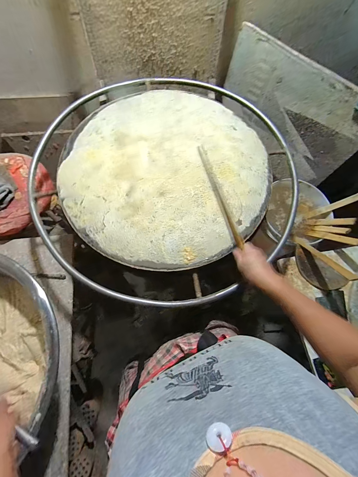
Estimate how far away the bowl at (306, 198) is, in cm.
87.4
